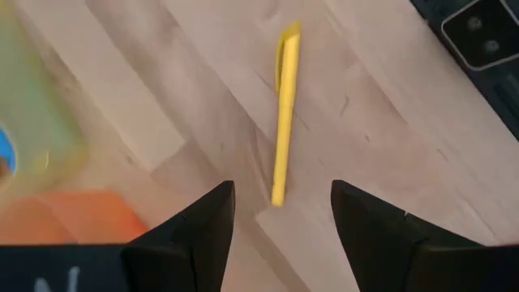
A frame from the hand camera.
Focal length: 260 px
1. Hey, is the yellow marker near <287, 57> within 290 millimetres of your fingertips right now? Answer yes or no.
Yes
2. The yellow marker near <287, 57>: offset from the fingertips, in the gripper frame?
8 millimetres right, 52 millimetres up, 105 millimetres forward
